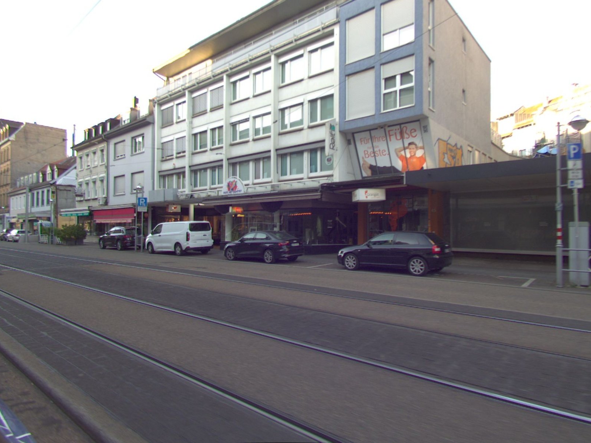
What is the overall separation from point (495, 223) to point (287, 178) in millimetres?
11004

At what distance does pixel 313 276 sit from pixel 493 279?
17.5 feet

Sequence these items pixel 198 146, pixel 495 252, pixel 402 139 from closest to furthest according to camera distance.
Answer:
pixel 495 252
pixel 402 139
pixel 198 146

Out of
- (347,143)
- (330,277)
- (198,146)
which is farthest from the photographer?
(198,146)

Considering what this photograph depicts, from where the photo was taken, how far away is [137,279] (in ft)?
33.8

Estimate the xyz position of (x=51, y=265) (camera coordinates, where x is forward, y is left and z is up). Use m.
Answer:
(14.20, 9.56, -1.69)

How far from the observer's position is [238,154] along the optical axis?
80.1ft

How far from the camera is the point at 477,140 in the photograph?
2281cm

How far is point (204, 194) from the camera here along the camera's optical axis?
2643 cm

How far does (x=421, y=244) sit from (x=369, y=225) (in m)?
8.67

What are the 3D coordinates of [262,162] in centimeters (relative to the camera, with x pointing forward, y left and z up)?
(2320, 209, 360)

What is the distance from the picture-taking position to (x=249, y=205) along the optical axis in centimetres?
2306

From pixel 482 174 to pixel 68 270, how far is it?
1465cm

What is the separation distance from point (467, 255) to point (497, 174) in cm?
586

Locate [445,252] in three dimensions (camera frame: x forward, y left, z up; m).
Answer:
(11.93, -4.80, -0.97)

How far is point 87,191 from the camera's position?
40.2 meters

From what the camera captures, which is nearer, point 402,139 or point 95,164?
point 402,139

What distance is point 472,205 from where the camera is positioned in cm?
1733

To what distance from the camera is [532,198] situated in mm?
15811

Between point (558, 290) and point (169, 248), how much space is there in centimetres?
1833

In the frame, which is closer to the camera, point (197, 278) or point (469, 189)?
point (197, 278)

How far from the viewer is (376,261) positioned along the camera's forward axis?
12925 mm
